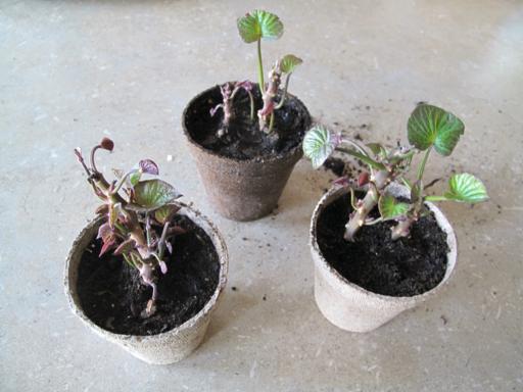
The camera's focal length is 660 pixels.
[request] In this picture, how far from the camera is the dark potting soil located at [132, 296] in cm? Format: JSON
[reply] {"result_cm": 33}
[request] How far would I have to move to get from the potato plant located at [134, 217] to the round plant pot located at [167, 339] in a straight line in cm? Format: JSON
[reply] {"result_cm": 6}
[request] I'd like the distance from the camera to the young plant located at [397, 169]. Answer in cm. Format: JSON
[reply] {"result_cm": 31}
